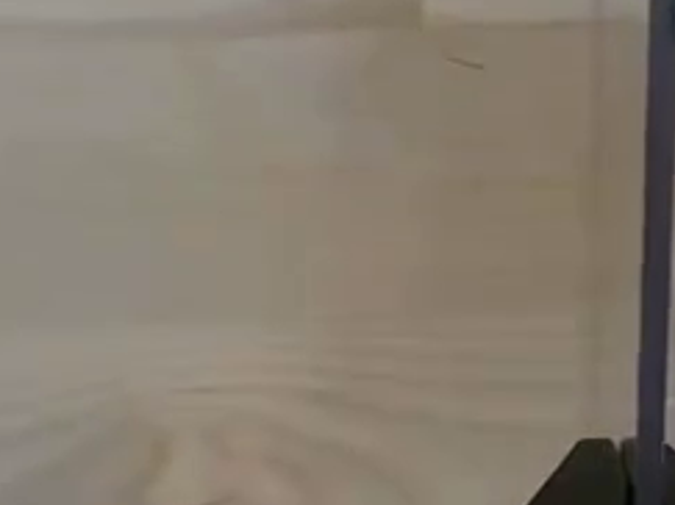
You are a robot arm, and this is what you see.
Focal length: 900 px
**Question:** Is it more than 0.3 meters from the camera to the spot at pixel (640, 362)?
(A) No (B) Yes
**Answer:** A

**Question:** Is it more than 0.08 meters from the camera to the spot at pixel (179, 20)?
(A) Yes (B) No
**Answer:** A

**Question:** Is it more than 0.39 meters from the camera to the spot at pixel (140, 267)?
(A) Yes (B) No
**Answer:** B

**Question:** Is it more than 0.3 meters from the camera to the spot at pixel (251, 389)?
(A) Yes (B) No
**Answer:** B

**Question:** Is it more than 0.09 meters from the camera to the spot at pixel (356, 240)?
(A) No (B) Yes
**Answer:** B

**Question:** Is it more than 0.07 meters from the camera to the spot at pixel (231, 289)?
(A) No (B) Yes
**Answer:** B

